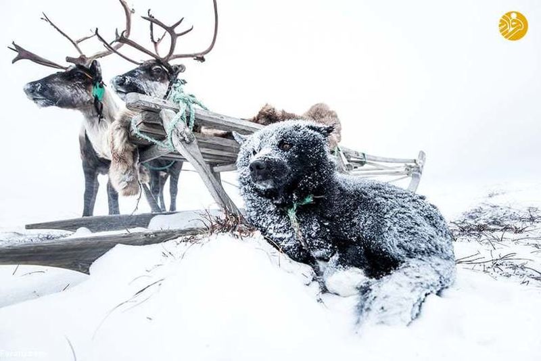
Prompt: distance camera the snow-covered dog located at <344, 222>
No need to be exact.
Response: 981 millimeters

